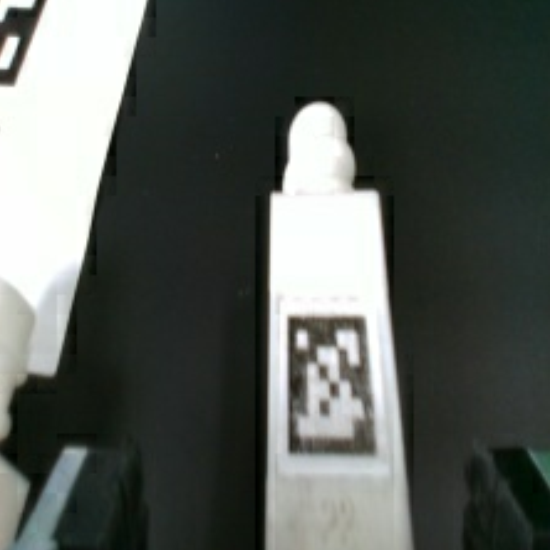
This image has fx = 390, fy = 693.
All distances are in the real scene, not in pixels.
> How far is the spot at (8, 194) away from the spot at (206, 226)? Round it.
8 centimeters
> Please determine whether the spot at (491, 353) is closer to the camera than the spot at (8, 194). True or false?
True
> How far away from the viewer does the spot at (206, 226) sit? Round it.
14 centimeters
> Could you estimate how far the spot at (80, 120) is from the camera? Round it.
16 centimeters
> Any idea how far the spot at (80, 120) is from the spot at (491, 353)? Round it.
16 centimeters
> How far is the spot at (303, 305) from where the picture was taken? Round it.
10 centimeters
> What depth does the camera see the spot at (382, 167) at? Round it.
15 centimeters
